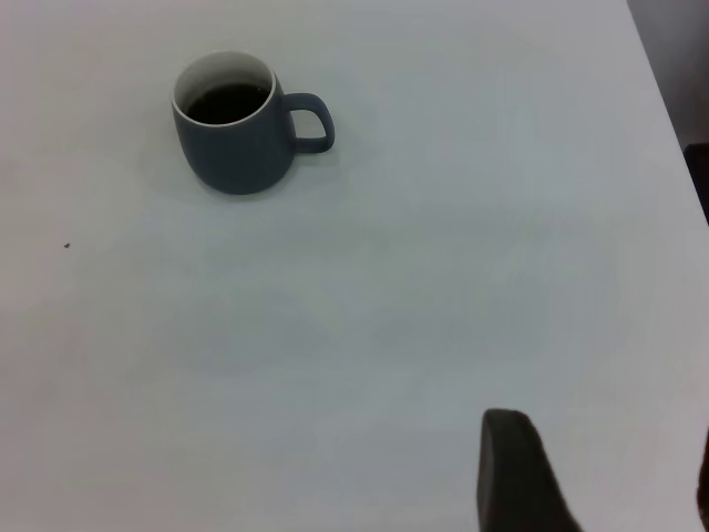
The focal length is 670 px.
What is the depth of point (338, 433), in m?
0.472
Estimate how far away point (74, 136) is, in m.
0.616
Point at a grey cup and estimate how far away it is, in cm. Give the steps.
Location: (235, 139)
Edge pixels: (206, 55), (283, 175)
Span in the image = sqrt((283 - 206)^2 + (175 - 55)^2) = 143 px
Physical span: about 11.6 cm
Depth = focal length * physical span / span in the image = 670 * 11.6 / 143 = 54.3 cm
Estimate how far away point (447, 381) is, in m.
0.488
